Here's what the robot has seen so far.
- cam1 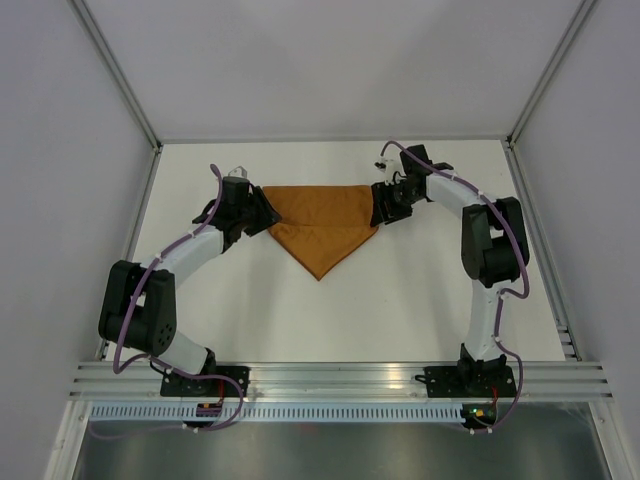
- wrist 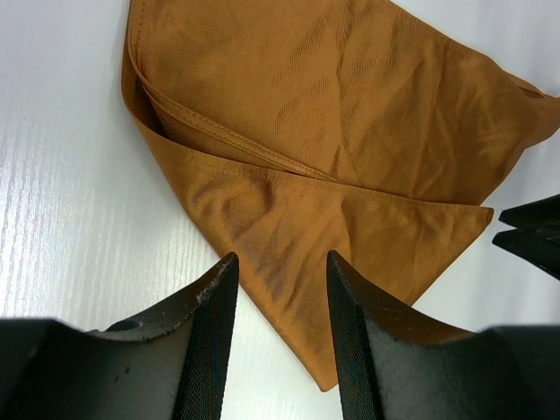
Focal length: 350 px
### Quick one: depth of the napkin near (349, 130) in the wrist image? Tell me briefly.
I'd say 26.6 centimeters.

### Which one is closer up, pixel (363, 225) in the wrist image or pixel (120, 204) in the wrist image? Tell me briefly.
pixel (120, 204) in the wrist image

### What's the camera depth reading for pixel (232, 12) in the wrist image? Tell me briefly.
That's 20.8 centimeters.

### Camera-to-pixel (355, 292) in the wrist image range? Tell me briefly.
9.9 centimeters from the camera.

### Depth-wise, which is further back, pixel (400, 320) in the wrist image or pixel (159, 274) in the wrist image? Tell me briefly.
The more distant is pixel (159, 274) in the wrist image.

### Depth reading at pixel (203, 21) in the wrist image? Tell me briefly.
20.1 centimeters or so.

